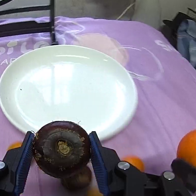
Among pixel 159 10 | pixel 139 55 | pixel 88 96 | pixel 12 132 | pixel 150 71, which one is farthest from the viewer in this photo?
pixel 159 10

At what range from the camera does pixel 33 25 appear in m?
0.39

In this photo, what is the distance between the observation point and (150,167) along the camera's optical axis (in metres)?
0.23

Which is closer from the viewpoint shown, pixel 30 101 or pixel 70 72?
pixel 30 101

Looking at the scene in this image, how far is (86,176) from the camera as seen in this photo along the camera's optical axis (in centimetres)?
18.6

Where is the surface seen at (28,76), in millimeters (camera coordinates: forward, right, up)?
(302, -144, 45)

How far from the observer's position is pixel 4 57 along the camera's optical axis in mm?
327

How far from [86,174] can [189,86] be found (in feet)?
1.22

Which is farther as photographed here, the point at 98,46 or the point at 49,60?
the point at 98,46

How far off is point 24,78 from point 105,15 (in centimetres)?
98.2

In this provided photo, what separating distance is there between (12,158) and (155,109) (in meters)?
0.29

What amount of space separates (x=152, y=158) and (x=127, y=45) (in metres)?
0.34

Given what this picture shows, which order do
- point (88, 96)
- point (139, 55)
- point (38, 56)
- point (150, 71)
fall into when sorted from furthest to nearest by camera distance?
point (139, 55) → point (150, 71) → point (38, 56) → point (88, 96)

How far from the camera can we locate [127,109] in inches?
10.56

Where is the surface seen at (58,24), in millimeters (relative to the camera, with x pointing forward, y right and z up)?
(497, -130, 262)

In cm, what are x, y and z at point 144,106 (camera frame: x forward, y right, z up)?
(31.8, 9.9, -1.8)

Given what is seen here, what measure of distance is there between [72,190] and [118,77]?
24.0cm

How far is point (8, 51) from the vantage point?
0.35 metres

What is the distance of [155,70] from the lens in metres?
0.40

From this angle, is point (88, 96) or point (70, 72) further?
point (70, 72)

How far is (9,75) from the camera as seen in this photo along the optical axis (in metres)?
0.27

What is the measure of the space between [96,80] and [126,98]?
3.15 inches

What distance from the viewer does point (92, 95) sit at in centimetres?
30.5
